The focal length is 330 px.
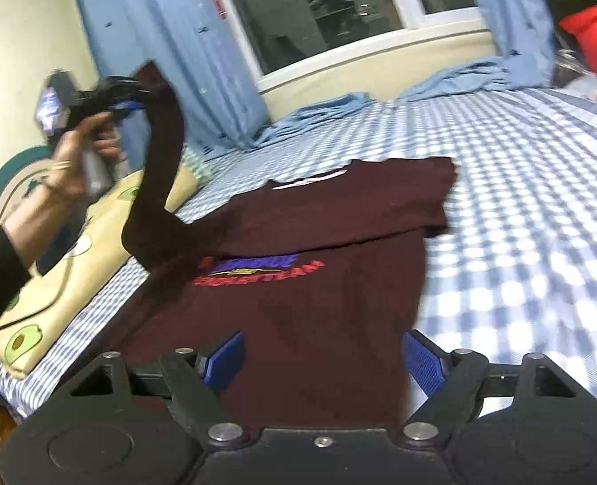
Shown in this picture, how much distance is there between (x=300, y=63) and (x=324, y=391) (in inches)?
60.42

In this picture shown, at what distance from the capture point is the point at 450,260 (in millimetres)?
327

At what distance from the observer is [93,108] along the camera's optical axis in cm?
32.2

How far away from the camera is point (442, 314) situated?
271 millimetres

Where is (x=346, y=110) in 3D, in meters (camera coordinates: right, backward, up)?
(0.198, -1.350, 0.570)

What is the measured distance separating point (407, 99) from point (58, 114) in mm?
1254

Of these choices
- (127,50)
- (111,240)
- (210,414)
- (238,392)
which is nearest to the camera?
(210,414)

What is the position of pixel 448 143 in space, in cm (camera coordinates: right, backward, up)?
(31.3, -63.3, 21.2)

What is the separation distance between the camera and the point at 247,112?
144.1cm

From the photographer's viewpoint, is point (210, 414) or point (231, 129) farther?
point (231, 129)

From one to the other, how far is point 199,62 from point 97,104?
123.1 centimetres

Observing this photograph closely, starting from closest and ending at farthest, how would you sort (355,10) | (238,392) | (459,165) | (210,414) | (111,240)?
(210,414), (238,392), (459,165), (111,240), (355,10)

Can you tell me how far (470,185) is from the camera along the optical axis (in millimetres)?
448

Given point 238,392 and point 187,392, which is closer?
point 187,392

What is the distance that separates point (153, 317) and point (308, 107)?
1277 millimetres

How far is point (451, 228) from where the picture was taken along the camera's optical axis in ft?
1.241

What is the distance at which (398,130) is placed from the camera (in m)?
0.868

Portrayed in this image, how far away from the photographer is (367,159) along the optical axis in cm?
73.1

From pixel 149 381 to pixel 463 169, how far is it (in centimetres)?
55.6

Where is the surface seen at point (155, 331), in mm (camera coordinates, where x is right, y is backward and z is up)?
(-203, -429, -122)

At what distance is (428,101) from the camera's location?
1088 millimetres

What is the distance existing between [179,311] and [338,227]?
261 millimetres

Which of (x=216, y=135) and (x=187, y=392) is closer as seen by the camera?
(x=187, y=392)
